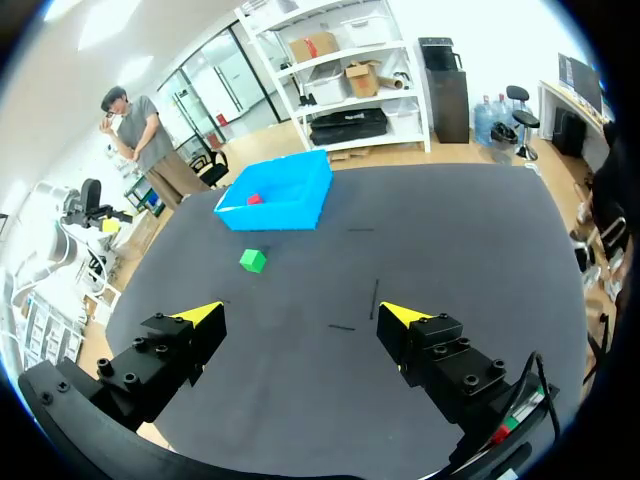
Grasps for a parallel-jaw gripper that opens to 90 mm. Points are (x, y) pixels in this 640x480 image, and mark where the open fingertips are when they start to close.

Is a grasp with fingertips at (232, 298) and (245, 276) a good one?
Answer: No

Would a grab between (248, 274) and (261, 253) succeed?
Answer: Yes

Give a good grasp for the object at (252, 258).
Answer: [[239, 279], [271, 246]]

